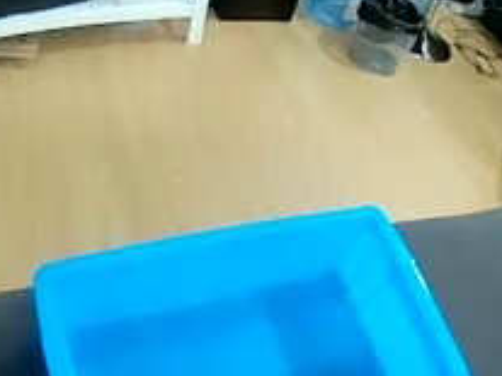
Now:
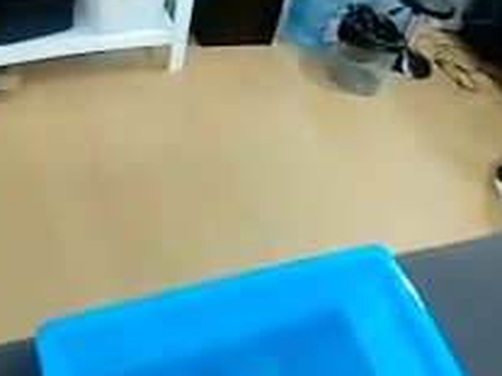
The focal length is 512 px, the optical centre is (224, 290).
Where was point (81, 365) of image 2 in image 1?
[77, 309]
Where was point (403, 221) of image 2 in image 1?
[415, 201]
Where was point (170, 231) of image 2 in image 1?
[183, 201]
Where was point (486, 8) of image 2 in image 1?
out of view
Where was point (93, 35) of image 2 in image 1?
[112, 5]
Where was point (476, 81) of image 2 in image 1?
[495, 67]
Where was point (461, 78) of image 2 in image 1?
[481, 63]
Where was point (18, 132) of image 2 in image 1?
[35, 99]
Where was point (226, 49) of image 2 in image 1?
[246, 24]
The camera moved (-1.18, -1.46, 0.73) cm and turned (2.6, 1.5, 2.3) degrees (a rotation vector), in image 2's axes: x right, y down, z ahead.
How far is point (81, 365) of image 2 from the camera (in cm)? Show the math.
In image 1: (77, 309)
Lens distortion: too large to triangulate
Depth by eye ≈ 28.1 cm
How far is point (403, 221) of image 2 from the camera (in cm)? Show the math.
In image 1: (415, 201)
Lens distortion: too large to triangulate
Depth by eye ≈ 152.5 cm
